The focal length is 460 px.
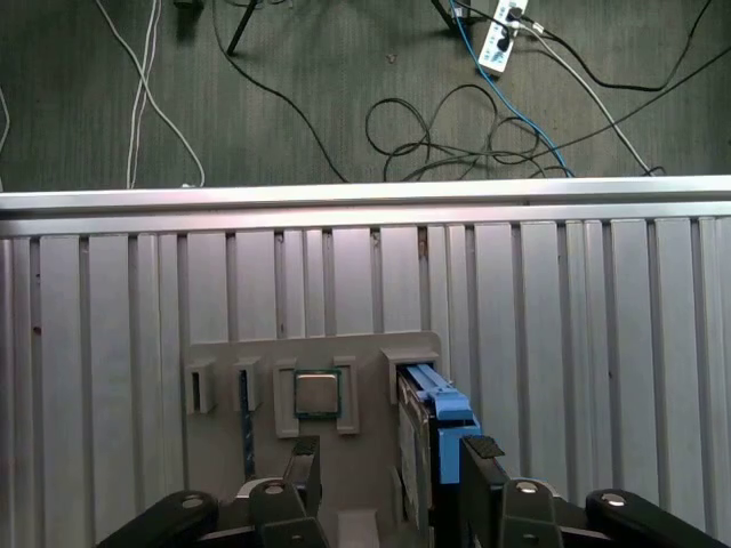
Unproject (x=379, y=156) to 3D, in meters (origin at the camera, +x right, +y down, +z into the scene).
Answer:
(0.046, -0.333, 1.235)

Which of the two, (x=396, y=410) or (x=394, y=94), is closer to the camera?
(x=396, y=410)

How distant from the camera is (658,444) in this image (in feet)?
1.270

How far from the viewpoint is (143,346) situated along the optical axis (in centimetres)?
37.0

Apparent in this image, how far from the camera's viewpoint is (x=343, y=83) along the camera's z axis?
1.236 meters

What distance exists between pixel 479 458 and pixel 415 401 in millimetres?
124

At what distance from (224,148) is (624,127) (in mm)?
1118

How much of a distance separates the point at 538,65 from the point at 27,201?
4.249 ft

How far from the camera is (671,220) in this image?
0.392 metres

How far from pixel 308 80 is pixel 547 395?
3.633 ft

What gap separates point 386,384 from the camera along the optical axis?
1.197ft

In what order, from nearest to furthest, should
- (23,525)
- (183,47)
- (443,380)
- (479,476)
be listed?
(479,476) < (443,380) < (23,525) < (183,47)

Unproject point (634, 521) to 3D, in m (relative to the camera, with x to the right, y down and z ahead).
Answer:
(0.059, 0.053, 0.098)

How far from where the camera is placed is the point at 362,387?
0.366 m

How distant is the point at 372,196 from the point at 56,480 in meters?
0.346

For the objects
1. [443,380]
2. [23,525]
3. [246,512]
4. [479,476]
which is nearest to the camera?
[246,512]

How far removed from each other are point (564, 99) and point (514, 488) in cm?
138.5

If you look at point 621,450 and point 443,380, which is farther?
point 621,450

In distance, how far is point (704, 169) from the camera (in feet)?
4.199

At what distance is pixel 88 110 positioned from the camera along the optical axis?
1.212m

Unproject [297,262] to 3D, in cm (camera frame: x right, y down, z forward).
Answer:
(-5.4, -1.4, 37.8)

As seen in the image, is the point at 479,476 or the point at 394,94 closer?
the point at 479,476

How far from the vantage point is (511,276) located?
38.5 centimetres
